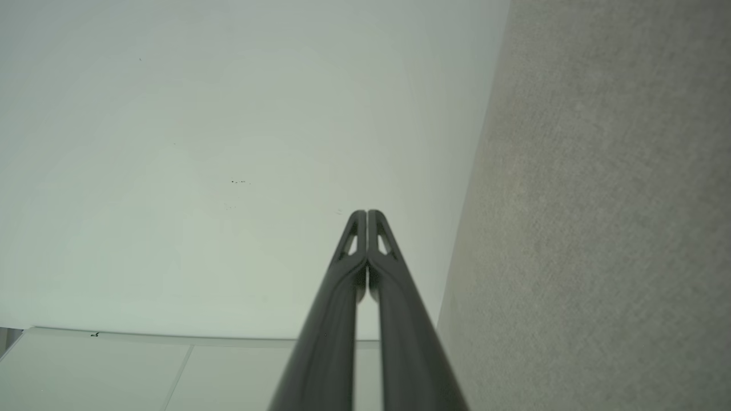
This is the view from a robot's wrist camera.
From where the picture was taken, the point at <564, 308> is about 18.8 centimeters away.
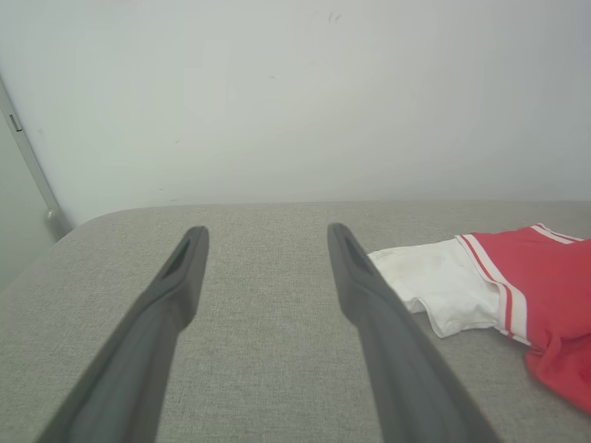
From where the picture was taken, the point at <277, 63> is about 52.5 centimeters away.
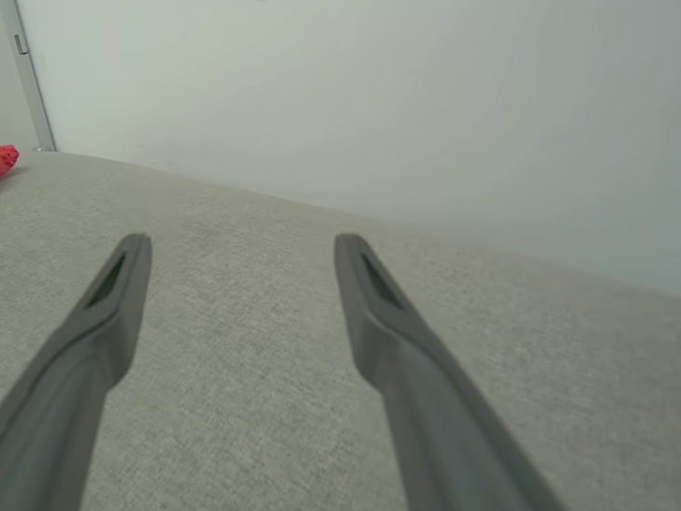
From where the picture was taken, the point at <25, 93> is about 75.2 centimeters away.
